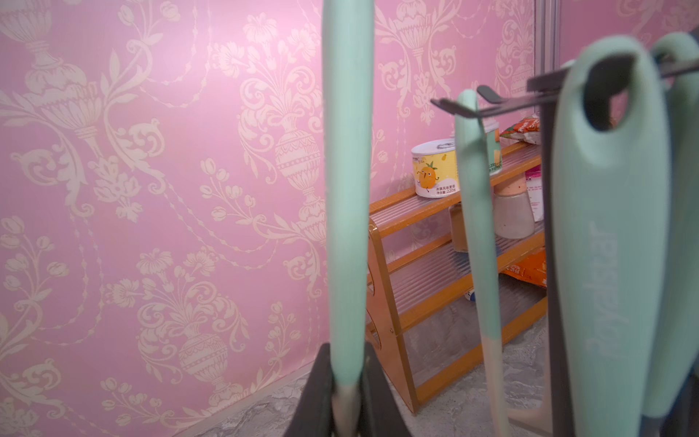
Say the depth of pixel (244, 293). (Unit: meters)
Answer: 0.463 meters.
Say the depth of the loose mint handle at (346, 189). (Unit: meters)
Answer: 0.056 meters.
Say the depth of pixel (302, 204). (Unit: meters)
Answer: 0.463 meters.
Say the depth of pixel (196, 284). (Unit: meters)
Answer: 0.432 meters.
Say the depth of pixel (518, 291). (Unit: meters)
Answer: 0.534 meters.
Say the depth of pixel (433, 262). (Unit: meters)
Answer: 0.455 meters.
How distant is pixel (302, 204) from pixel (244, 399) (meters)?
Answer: 0.383 meters.
